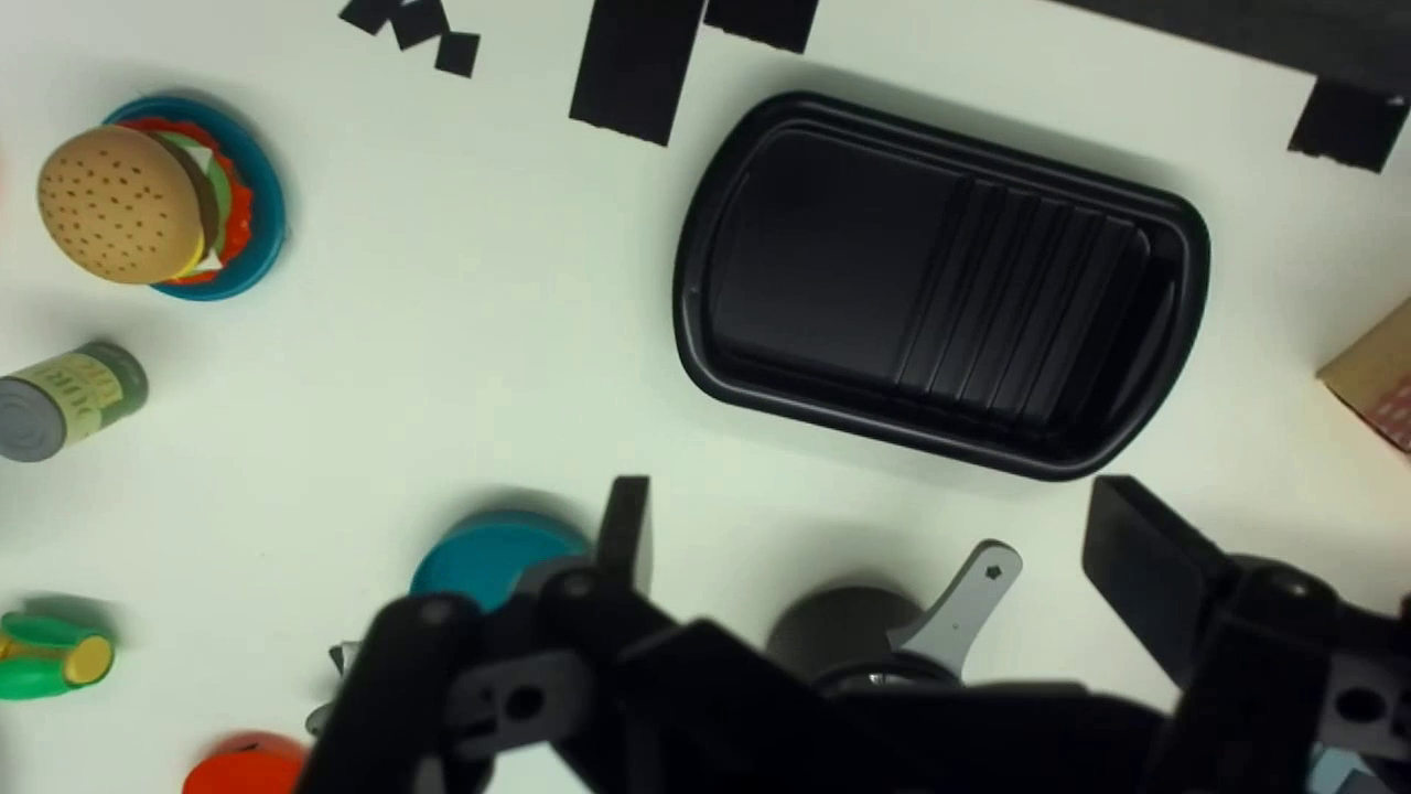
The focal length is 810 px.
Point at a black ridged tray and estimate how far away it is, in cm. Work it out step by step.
Location: (937, 288)
Edge pixels: (684, 223), (1185, 363)
Apparent span = sqrt((1185 - 684)^2 + (363 - 223)^2) = 520 px
Physical span ≈ 25.6 cm
Distance = focal length * physical span / apparent span = 810 * 25.6 / 520 = 39.9 cm
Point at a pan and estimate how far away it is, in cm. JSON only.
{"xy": [496, 557], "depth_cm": 46.6}
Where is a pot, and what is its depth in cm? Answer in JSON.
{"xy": [843, 622], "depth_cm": 43.7}
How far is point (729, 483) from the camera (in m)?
0.458
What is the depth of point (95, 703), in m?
0.511
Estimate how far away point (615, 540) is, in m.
0.130
